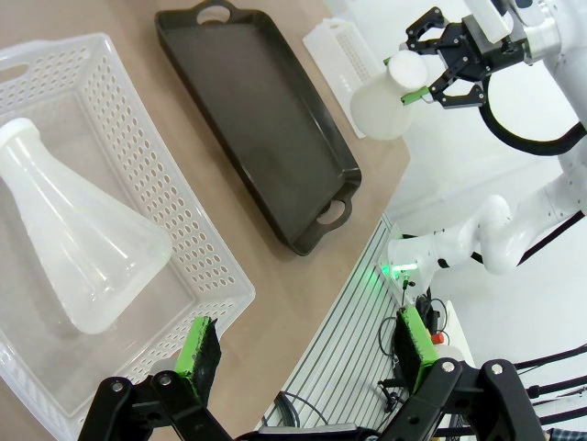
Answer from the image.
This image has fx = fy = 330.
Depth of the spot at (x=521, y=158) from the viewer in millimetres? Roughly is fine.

1344 mm

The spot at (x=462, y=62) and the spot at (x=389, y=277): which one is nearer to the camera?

the spot at (x=462, y=62)

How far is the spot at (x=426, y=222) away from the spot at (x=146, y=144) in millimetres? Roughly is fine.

1739 mm

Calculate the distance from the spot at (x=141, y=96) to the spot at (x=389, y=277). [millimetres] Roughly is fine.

838 mm

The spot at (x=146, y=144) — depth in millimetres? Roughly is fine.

264 mm

